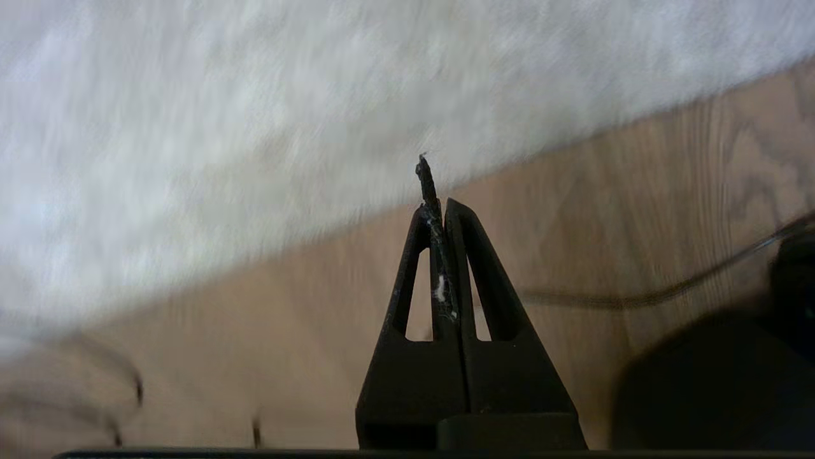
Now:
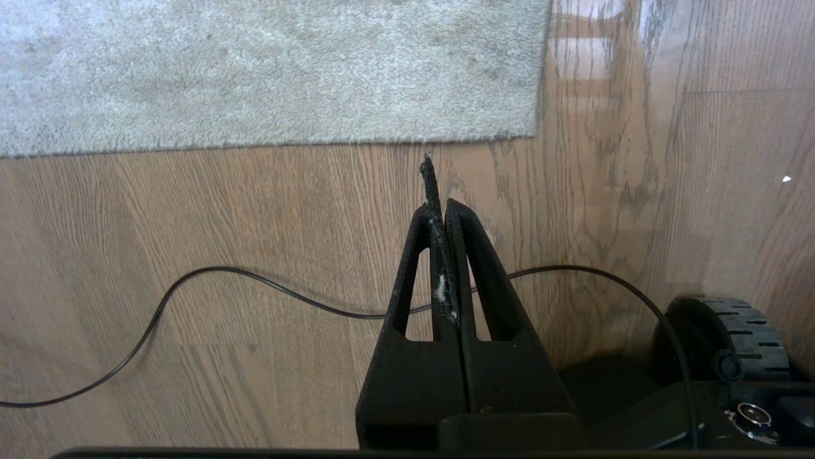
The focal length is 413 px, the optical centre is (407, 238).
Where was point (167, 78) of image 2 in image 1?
[396, 126]
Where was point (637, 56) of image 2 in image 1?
out of view
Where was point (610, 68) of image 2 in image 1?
out of view
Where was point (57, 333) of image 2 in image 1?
[327, 397]
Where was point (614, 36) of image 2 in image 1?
out of view
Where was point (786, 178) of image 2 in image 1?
out of view
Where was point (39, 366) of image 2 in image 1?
[317, 428]
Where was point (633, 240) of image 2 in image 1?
out of view
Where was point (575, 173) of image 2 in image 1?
out of view
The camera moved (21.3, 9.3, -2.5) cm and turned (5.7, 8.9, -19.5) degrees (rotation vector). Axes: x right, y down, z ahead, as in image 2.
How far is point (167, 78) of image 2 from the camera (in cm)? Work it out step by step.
Match in image 1: (396, 126)
Lens distortion: small
Corrected for the turn = (396, 126) rotated by (-5.7, -8.9, 19.5) degrees = (364, 160)
Parallax in x = 364 - 167 = 197 px
Pixels from centre = 364 - 407 = -43 px
Depth = (focal length * move right - pixels from centre * move ahead) / parallax = (413 * 21.3 - (-43) * (-2.5)) / 197 = (8796.9 - 107.5) / 197 = 8689.4 / 197 = 44.1 cm
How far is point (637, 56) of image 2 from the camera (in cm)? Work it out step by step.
Match in image 1: out of view, so can't triangulate
Estimated depth ≈ 41.7 cm
